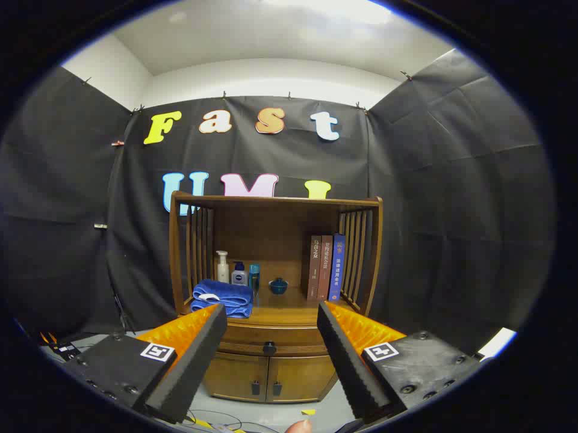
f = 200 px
Input: How much distance separates the camera from pixel (315, 314)? Write numbers in words.
Output: Fifty-three centimetres.
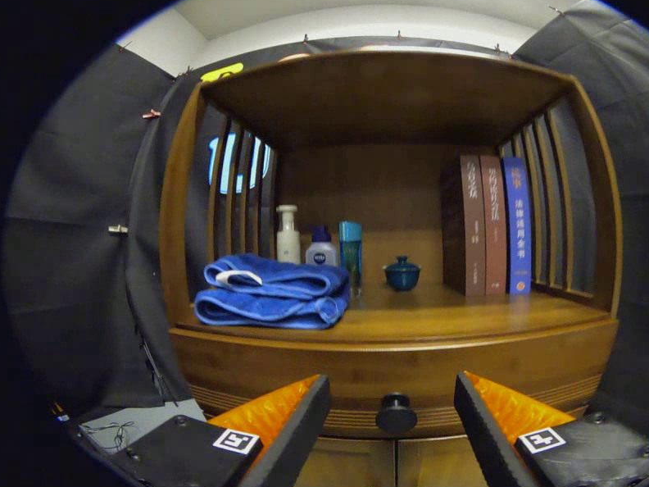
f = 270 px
Input: How much distance separates the camera from pixel (349, 179)? Write numbers in words.
Output: Sixty centimetres.
